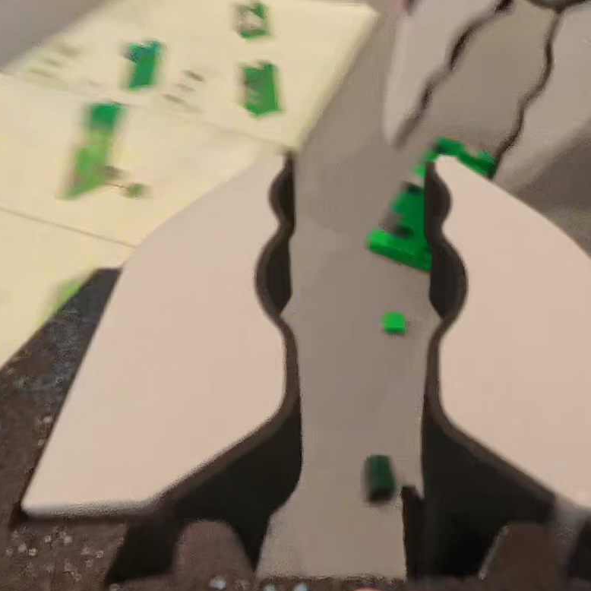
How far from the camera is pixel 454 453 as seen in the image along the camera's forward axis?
0.238 feet

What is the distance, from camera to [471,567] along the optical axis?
0.18 meters

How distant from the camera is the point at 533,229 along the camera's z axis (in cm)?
9.9

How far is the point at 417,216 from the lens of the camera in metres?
0.28

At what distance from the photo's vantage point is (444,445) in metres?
0.07

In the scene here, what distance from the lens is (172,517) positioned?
0.225 feet
